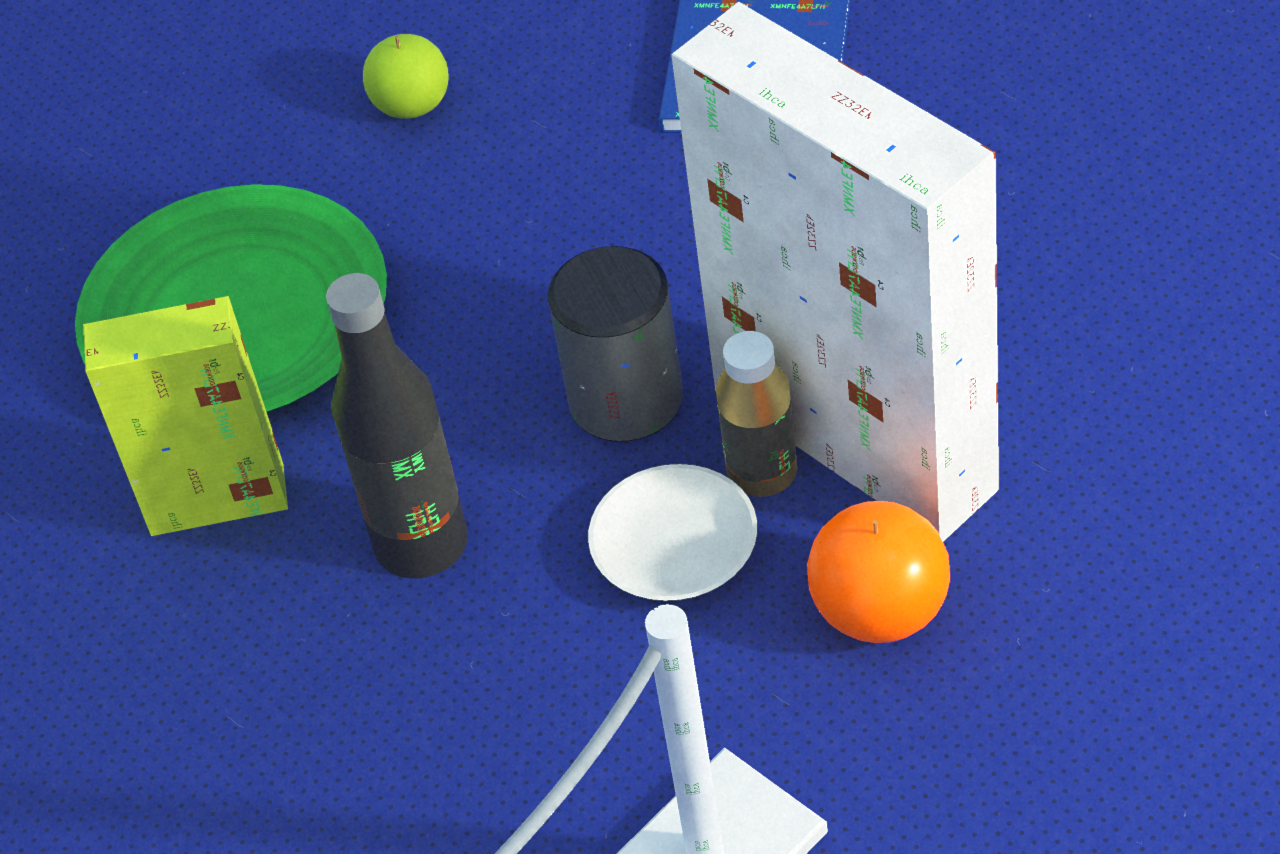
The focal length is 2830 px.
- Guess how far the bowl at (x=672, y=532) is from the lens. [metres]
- 1.74 m
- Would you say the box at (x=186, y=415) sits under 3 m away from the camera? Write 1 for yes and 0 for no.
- 1
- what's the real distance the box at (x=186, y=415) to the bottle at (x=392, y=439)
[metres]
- 0.15 m
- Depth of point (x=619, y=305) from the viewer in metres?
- 1.72 m
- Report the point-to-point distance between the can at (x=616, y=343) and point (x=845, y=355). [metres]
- 0.15 m
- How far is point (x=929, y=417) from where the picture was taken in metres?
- 1.62 m
